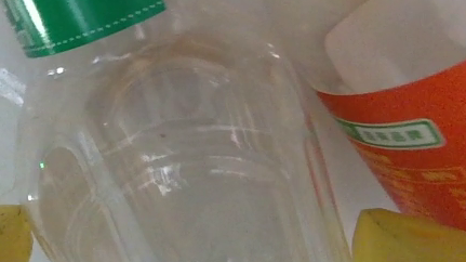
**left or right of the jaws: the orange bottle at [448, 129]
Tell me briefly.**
The orange bottle at [448, 129] lies to the gripper's right.

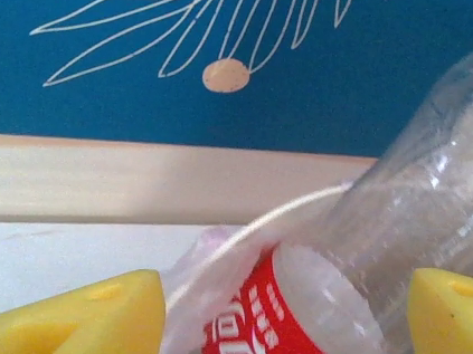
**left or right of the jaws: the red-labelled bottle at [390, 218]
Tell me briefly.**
The red-labelled bottle at [390, 218] lies to the gripper's right.

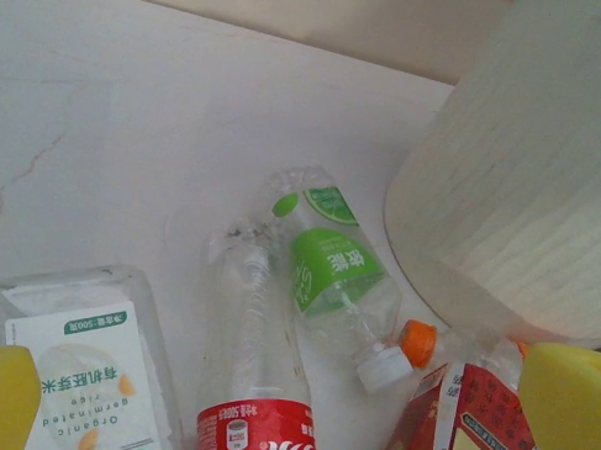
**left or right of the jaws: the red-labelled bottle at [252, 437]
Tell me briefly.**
The red-labelled bottle at [252, 437] lies to the gripper's left.

